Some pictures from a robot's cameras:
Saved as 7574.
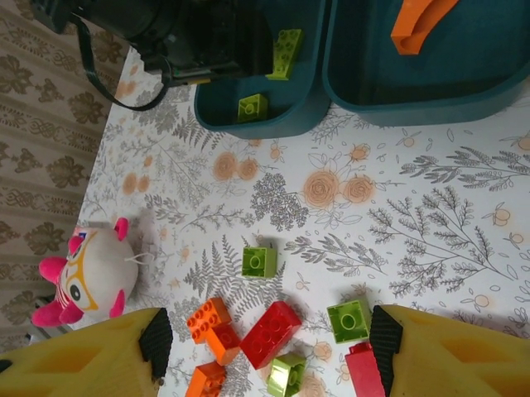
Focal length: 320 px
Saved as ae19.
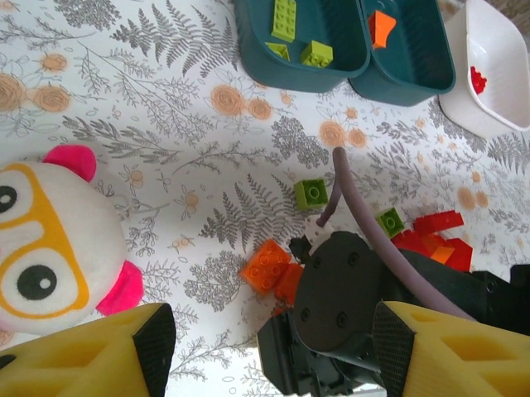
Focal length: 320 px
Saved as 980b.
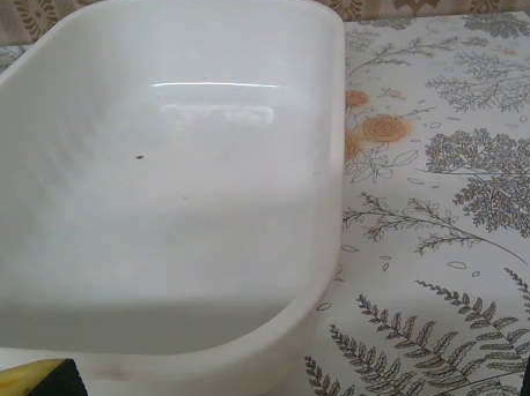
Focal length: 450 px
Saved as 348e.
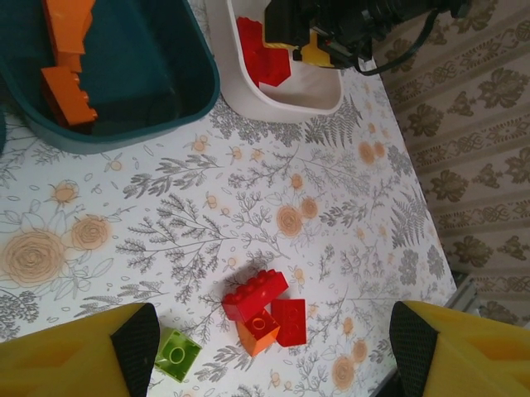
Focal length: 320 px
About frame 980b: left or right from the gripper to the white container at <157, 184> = left
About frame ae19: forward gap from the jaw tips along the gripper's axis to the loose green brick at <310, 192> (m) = 0.26
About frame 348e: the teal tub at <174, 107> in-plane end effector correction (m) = 0.10 left / 0.01 up
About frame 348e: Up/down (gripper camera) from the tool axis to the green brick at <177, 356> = down
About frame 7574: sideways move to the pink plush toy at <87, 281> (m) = 0.24 left
